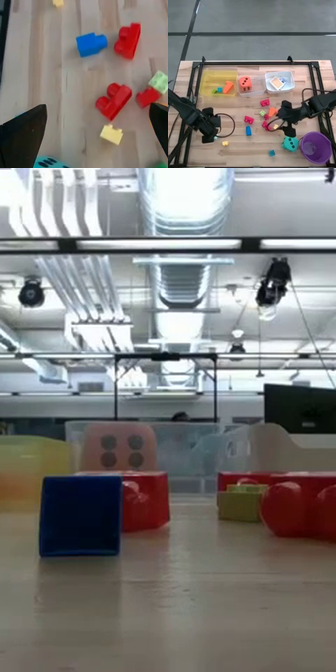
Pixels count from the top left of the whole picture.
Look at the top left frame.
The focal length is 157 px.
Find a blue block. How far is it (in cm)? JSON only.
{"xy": [91, 44], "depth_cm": 30.2}
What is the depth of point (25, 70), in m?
0.345
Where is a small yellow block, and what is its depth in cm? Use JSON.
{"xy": [111, 134], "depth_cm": 24.9}
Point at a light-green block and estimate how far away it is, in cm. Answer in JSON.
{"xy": [161, 81], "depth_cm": 27.0}
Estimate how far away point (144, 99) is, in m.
0.255
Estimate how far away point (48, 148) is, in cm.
28.9
